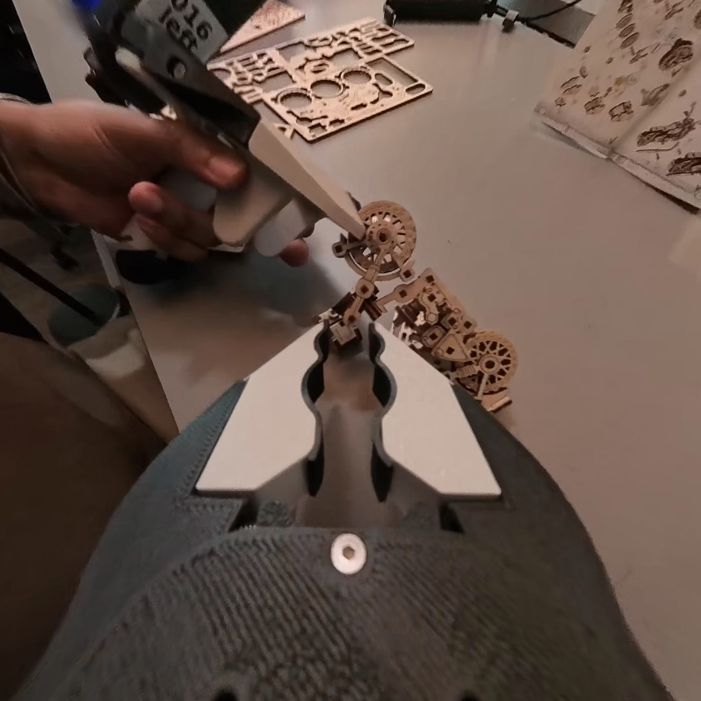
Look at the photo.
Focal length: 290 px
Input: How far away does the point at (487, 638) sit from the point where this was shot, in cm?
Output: 4.1 cm.
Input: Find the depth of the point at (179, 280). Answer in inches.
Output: 8.3 in.
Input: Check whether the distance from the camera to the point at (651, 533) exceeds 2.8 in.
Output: Yes.
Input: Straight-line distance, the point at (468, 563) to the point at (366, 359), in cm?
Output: 14.2 cm.
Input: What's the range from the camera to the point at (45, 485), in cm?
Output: 14.0 cm.
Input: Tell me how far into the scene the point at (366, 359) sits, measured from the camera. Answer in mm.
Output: 188 mm.
